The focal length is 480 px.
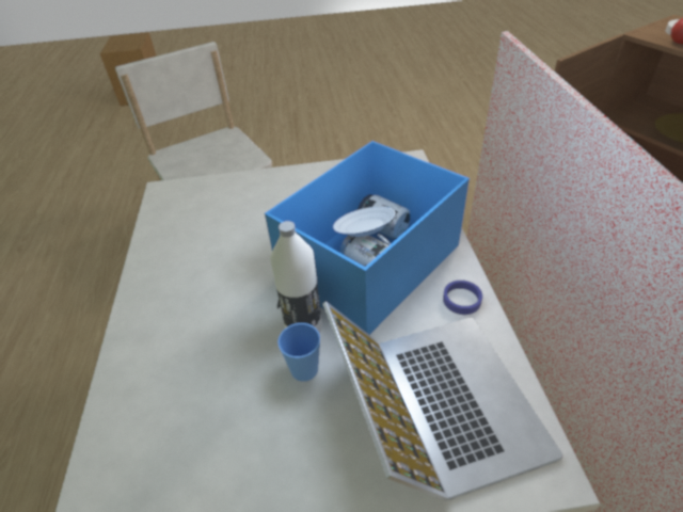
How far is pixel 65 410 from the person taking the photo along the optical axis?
1.753 metres

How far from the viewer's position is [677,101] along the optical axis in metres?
1.891

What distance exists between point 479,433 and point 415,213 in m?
0.635

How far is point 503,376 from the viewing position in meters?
1.000

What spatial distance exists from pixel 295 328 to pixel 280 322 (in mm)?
148

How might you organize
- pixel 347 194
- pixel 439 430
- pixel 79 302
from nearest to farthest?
pixel 439 430, pixel 347 194, pixel 79 302

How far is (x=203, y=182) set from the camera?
5.246ft

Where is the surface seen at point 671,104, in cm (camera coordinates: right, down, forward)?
(131.5, -60.5, 190.8)

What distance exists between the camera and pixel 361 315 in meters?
1.065

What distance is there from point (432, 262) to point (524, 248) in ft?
1.411

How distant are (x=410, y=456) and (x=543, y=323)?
2.634 feet

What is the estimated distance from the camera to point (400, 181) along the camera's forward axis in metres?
1.319

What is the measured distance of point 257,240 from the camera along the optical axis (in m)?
1.372

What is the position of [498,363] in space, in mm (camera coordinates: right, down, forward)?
(336, 229, 1023)

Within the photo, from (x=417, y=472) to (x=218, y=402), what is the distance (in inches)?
17.47

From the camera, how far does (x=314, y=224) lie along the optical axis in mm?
1263

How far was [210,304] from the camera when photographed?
3.948ft

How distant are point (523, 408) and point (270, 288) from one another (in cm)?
65.0

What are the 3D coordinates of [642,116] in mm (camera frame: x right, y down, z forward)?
(1162, -537, 1847)

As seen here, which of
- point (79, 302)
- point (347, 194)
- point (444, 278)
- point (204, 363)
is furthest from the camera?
point (79, 302)

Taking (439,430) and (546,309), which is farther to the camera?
(546,309)
